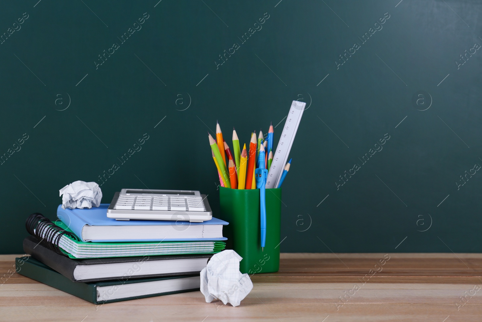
How far back from the lens is the black book at (116, 265)?
A: 54.1 cm
B: 87.4 cm
A: 54.1 cm
Along the viewing direction, how far away is the dark green book at (107, 287)?
A: 206.0 cm
B: 26.8 cm
C: 104.4 cm
D: 52.9 cm
D: 52.9 cm
Is point (149, 75) or is the green spiral notebook at (133, 248) the farther one from the camera?
A: the green spiral notebook at (133, 248)
B: point (149, 75)
B: point (149, 75)
Guess how far the blue notebook at (136, 228) is from the lens.
A: 121.0 cm
B: 55.6 cm
B: 55.6 cm
Camera distance of point (26, 205)?
A: 71.3 cm
B: 42.5 cm
A: 71.3 cm
How far away does point (479, 65) sit from the point where this was shot?
A: 110.0 cm
B: 76.9 cm
B: 76.9 cm
